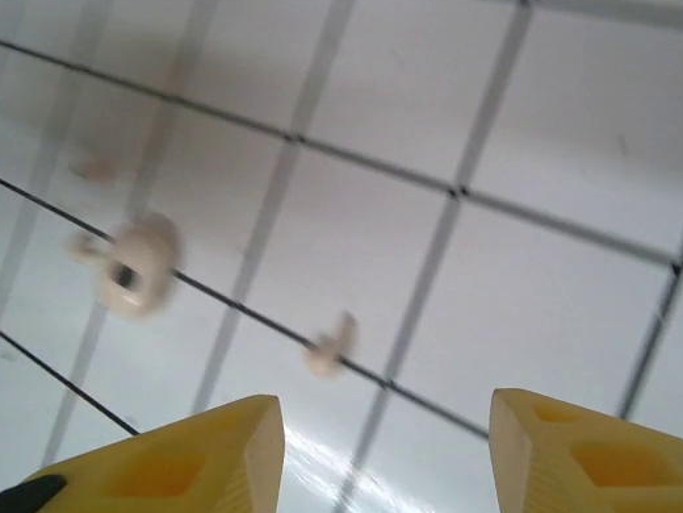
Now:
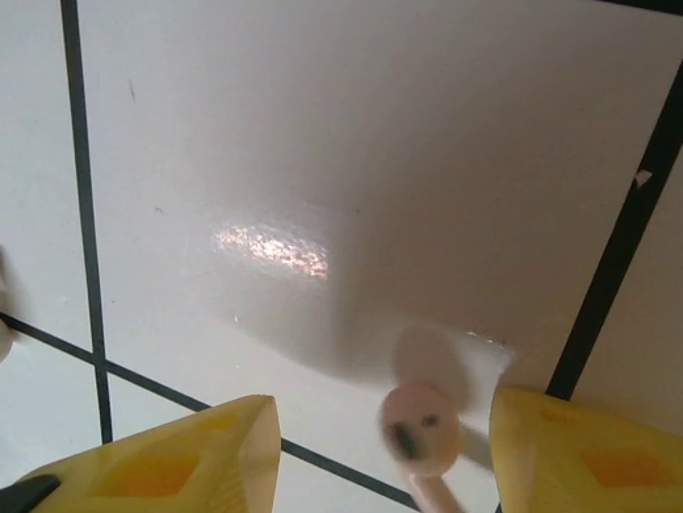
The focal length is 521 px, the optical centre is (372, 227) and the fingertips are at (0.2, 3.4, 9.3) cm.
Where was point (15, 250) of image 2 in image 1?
[363, 321]
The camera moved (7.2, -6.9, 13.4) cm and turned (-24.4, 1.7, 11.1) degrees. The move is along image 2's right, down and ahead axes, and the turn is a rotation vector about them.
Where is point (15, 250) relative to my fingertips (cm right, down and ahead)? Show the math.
Same point in image 1: (363, 321)
Lens distortion: small
With the camera's turn undone = (363, 321) rotated by (24.4, -1.7, -11.1) degrees = (344, 98)
Shift in x = 344 - 15 = 329 px
Pixels from centre = 344 - 372 = -28 px
Depth = (focal length * move right - pixels from centre * move ahead) / shift = (521 * 7.2 - (-28) * 13.4) / 329 = (3751.2 - (-375.2)) / 329 = 4126.4 / 329 = 12.5 cm
Right of the camera = (x - centre x) * depth / focal length = (15 - 372) * 12.5 / 521 = -8.6 cm
Down from the camera = (y - centre y) * depth / focal length = (250 - 227) * 12.5 / 521 = 0.6 cm
From the fingertips = (right, down, depth) - fingertips = (-8.6, 0.6, 12.5) - (0.2, 3.4, 9.3) = (-8.8, -2.8, 3.2) cm
Between the fingers? no
